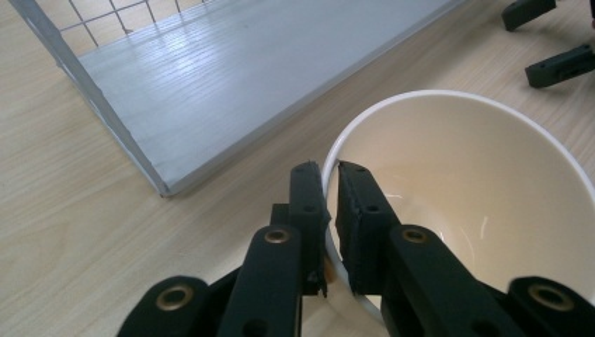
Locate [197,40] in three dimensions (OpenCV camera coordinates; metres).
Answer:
(-0.085, -0.109, 0.257)

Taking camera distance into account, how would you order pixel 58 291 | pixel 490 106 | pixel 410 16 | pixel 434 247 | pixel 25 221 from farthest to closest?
pixel 410 16 > pixel 25 221 > pixel 58 291 > pixel 490 106 > pixel 434 247

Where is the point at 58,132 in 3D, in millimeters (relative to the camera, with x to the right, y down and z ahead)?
(-174, -26, 220)

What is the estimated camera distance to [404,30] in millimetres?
274

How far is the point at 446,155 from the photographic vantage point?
0.173 meters

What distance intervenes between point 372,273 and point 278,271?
0.033m

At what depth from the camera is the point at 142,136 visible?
200mm

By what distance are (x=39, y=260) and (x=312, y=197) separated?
0.580ft

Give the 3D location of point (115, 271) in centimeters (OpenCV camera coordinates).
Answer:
(-10.2, 5.8, 16.9)

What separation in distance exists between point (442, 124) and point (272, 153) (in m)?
0.110

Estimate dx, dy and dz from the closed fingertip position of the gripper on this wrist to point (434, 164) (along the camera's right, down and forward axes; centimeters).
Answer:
(7.1, -1.0, 6.5)

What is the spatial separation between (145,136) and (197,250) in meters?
0.084

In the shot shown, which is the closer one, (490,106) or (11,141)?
(490,106)

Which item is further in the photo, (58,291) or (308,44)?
(308,44)

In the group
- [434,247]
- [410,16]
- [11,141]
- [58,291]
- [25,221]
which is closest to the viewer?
[434,247]

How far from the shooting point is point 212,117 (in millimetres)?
212

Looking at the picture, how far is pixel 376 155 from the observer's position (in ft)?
0.568

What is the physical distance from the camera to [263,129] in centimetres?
21.4

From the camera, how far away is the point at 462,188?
176 millimetres

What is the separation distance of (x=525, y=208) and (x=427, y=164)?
0.171ft

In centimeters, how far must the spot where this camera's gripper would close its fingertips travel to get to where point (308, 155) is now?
10.4

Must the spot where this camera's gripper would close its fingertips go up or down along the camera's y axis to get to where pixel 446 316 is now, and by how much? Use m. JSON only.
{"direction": "down", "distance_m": 0.017}

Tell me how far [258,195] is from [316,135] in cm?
6.4

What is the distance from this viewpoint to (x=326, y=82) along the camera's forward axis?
23.5 centimetres

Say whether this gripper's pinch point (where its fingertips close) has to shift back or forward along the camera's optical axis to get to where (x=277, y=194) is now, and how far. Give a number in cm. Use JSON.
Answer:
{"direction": "forward", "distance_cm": 8.5}

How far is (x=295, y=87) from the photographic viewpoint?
0.230m

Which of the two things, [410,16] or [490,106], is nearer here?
[490,106]
